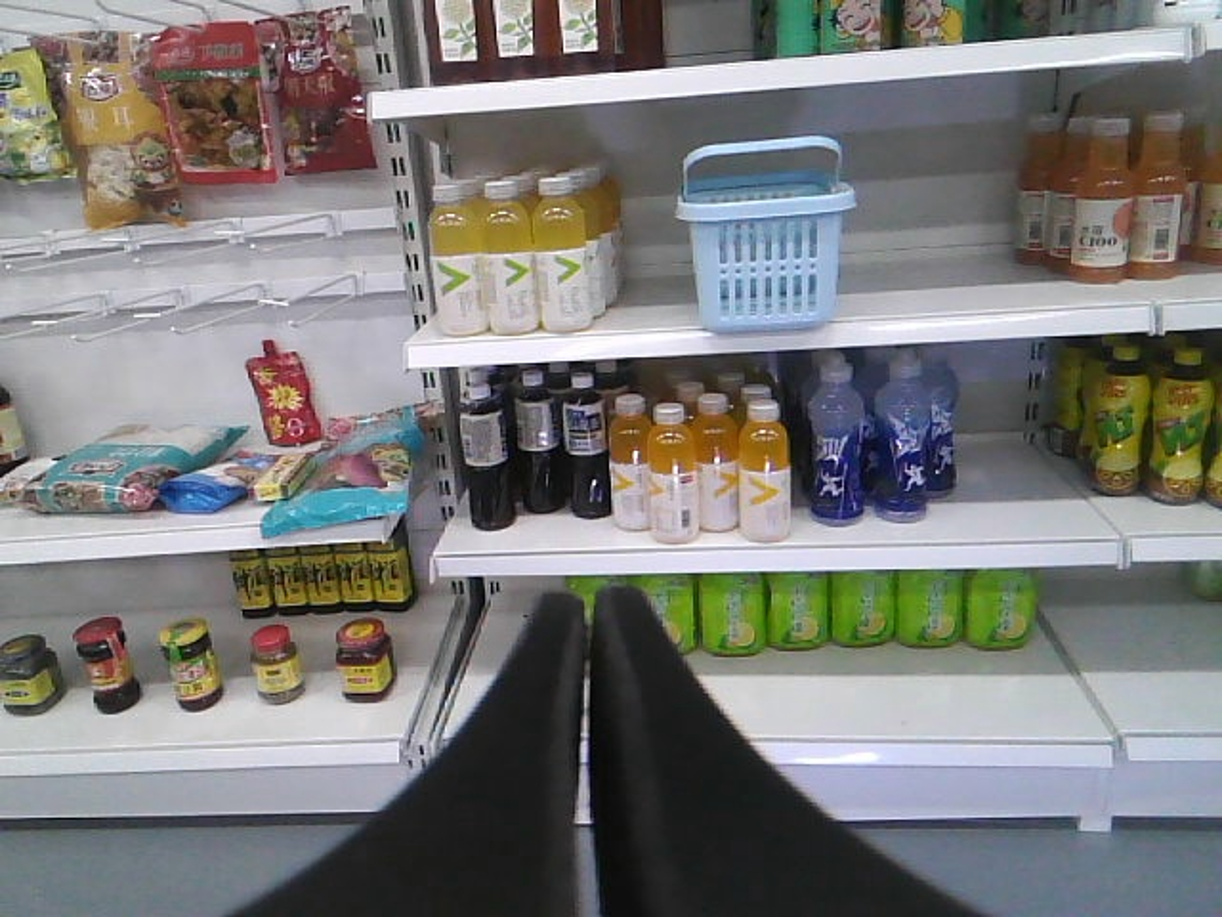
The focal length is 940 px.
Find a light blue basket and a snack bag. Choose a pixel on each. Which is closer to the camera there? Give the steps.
Light blue basket: pixel (766, 230), depth: about 104.1 cm
Snack bag: pixel (312, 48), depth: about 133.4 cm
Comparison: 104.1 < 133.4
Closer to the camera: light blue basket
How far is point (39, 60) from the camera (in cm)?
136.1
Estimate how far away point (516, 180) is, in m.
1.160
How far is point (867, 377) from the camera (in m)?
1.263
